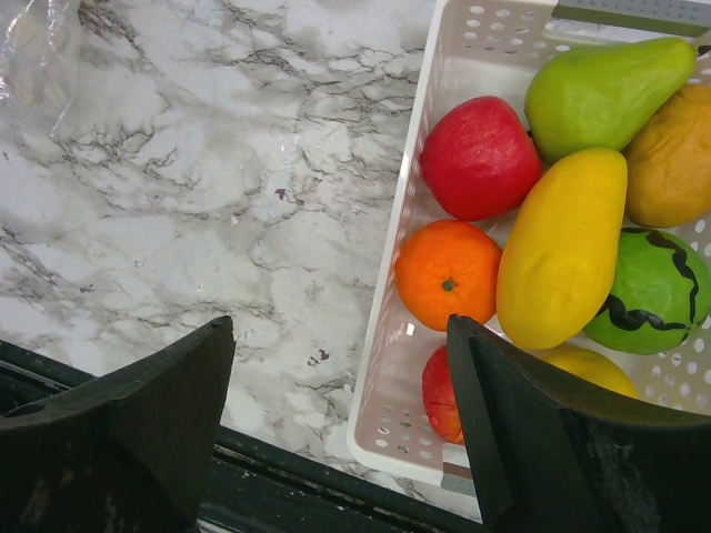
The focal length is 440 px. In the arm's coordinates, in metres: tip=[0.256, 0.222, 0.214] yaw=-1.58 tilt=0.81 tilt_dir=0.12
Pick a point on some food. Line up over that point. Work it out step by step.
Food: at (561, 255)
Spot straight below the gripper: (376, 288)
Error right in the picture ≈ 0.100 m
Error up in the picture ≈ 0.020 m
Picture right, in the arm's axes = (cos(yaw), sin(yaw)) = (cos(-1.58), sin(-1.58)) = (-0.009, -1.000)
Picture up, in the arm's axes = (-sin(yaw), cos(yaw)) = (1.000, -0.009)
Move = error right * picture right + error up * picture up = 0.100 * (-0.009, -1.000) + 0.020 * (1.000, -0.009) = (0.019, -0.100) m
Goal = tip + move = (0.256, 0.222) + (0.019, -0.100) = (0.275, 0.122) m
Length of the move = sqrt(0.019^2 + (-0.100)^2) = 0.102 m
Lined up already (within 0.02 m)? 0.102 >= 0.02, so no
